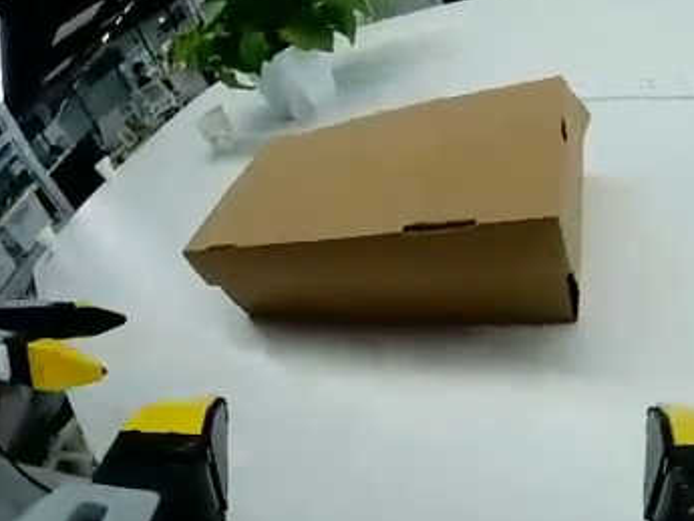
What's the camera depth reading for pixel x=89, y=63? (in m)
4.922 metres
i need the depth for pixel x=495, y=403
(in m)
0.222 metres
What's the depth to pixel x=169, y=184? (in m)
0.874 metres
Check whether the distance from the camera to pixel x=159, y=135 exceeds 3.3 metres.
No
